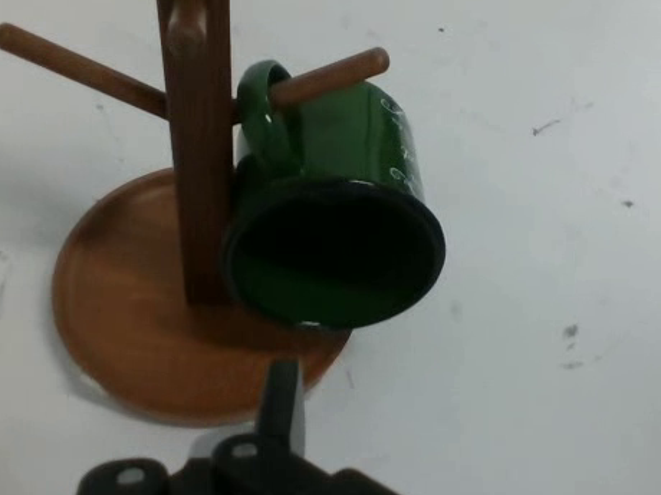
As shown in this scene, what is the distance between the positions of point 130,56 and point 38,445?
250 mm

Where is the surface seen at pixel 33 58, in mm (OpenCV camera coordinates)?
(-97, -62, 291)

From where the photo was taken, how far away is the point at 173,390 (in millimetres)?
386

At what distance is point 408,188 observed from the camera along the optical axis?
32.2 centimetres

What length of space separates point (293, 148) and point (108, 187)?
0.181 meters

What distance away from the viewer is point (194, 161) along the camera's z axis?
1.076 ft

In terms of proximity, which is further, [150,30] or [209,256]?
[150,30]

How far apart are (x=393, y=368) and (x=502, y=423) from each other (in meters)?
0.058

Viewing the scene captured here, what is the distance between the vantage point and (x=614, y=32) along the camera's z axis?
1.955ft

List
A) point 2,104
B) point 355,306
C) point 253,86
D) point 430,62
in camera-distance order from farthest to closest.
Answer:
point 430,62, point 2,104, point 355,306, point 253,86

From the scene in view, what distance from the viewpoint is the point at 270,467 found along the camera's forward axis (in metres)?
0.131

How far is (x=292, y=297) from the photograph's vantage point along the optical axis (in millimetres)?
357

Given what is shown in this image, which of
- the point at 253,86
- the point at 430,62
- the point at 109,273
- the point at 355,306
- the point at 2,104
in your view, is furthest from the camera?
the point at 430,62

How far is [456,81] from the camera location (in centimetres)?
55.2

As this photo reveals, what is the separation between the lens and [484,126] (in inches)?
20.84

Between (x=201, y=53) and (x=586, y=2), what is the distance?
409 mm

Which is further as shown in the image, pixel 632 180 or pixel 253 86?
pixel 632 180

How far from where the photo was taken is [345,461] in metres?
0.388

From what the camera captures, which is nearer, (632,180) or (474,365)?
(474,365)

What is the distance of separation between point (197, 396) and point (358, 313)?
85 mm

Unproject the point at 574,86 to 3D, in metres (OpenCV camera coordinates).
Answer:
(0.156, -0.103, 0.560)

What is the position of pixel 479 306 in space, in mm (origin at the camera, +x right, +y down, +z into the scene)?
(77, 31, 447)

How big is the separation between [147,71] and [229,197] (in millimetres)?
207
